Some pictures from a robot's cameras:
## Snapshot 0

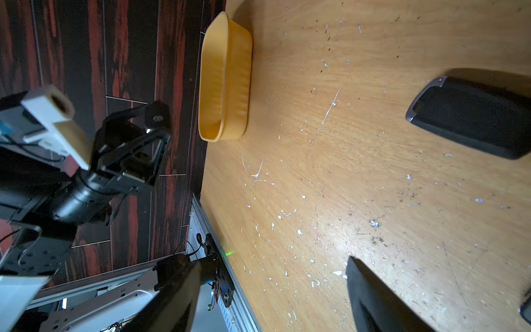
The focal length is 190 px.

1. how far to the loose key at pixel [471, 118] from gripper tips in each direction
143 mm to the right, 57 mm up and 70 mm forward
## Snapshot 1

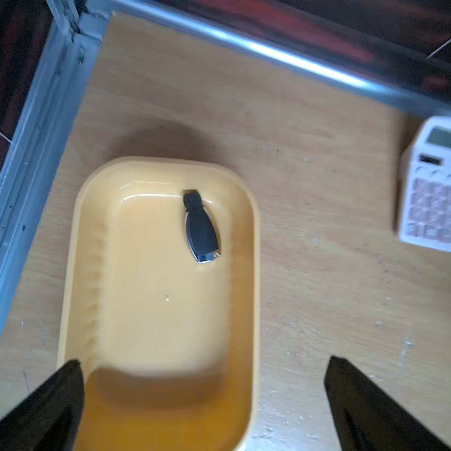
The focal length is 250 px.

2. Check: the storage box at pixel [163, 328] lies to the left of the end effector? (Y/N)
Y
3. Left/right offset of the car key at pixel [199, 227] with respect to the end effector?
2 mm to the left
